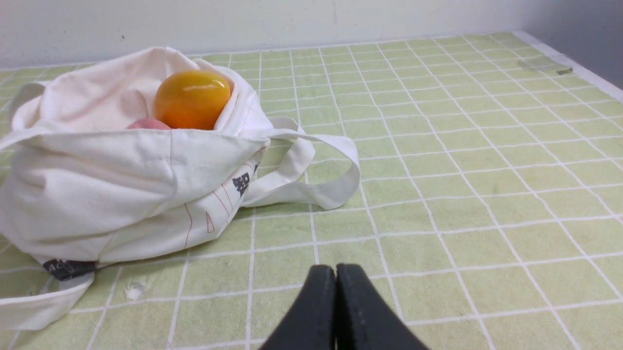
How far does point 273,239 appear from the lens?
1.167ft

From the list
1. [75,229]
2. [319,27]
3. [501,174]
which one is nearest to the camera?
[75,229]

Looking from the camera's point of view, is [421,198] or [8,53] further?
[8,53]

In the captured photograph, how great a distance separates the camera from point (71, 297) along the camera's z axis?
30.0cm

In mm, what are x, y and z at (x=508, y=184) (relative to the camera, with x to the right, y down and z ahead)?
(170, 2, 401)

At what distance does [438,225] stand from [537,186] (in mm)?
109

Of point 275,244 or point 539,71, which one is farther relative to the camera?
point 539,71

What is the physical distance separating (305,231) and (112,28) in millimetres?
556

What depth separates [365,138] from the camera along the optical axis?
48.0 centimetres

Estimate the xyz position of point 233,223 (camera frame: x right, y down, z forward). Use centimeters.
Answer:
(-7.4, 3.5, 37.5)

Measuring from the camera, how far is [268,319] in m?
0.293

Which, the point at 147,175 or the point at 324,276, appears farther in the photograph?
the point at 147,175

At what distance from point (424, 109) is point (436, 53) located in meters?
0.198

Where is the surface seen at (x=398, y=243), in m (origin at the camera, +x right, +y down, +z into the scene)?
(0.061, 0.048, 0.344)

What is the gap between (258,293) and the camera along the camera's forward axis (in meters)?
0.311

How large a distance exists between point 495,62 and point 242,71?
14.58 inches

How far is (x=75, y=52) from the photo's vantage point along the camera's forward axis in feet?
2.387

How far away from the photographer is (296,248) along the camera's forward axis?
346 mm

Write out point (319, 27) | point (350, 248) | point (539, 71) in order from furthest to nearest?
point (319, 27)
point (539, 71)
point (350, 248)

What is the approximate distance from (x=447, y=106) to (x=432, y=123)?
4.9 centimetres

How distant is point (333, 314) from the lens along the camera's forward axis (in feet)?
0.302

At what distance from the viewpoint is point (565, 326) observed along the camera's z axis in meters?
0.278

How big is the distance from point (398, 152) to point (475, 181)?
0.274 ft
